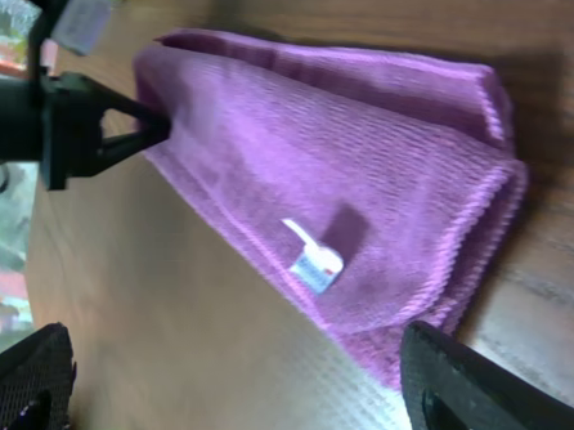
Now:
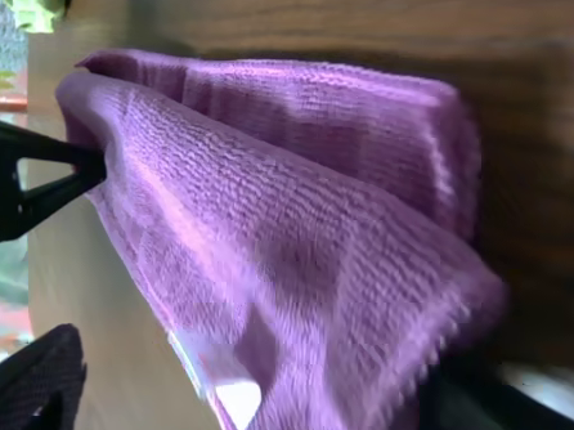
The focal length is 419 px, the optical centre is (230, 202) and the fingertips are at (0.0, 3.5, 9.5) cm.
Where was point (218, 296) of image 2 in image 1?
[298, 213]
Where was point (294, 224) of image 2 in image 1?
[390, 148]
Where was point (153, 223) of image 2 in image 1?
[233, 167]
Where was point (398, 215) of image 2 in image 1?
[464, 138]
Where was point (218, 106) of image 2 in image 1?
[308, 79]
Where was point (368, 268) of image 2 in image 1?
[445, 166]
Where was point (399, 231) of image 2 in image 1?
[465, 145]
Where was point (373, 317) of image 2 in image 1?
[449, 192]
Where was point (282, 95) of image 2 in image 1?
[368, 74]
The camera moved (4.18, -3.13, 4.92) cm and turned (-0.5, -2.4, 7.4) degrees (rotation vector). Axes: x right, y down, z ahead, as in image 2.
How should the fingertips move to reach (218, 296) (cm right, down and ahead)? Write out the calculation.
Same point in image 1: (298, 213)
Lens distortion: small
Corrected for the turn = (298, 213) rotated by (0.5, 2.4, -7.4) degrees = (317, 199)
Shift in x = 317 - 218 = 99 px
Pixels from centre = 317 - 230 = 87 px
Depth = (focal length * move right - pixels from centre * move ahead) / shift = (419 * 4.18 - 87 * 4.92) / 99 = (1751.42 - 428.04) / 99 = 1323.38 / 99 = 13.4 cm
Right of the camera = (x - centre x) * depth / focal length = (218 - 230) * 13.4 / 419 = -0.4 cm
Down from the camera = (y - centre y) * depth / focal length = (296 - 202) * 13.4 / 419 = 3.0 cm
From the fingertips = (right, down, depth) - fingertips = (-0.4, 3.0, 13.4) - (0.0, 3.5, 9.5) = (-0.4, -0.5, 3.9) cm
Between the fingers? no
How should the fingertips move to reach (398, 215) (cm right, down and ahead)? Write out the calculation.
Same point in image 1: (464, 138)
Lens distortion: small
Corrected for the turn = (464, 138) rotated by (0.5, 2.4, -7.4) degrees = (477, 101)
Shift in y = 101 - 215 = -114 px
Pixels from centre = 101 - 202 = -101 px
Depth = (focal length * move down - pixels from centre * move ahead) / shift = (419 * (-3.13) - (-101) * 4.92) / (-114) = (-1311.47 - (-496.92)) / (-114) = -814.55 / (-114) = 7.1 cm
Right of the camera = (x - centre x) * depth / focal length = (398 - 230) * 7.1 / 419 = 2.8 cm
Down from the camera = (y - centre y) * depth / focal length = (215 - 202) * 7.1 / 419 = 0.2 cm
From the fingertips = (right, down, depth) - fingertips = (2.8, 0.2, 7.1) - (0.0, 3.5, 9.5) = (2.8, -3.3, -2.4) cm
Between the fingers? no
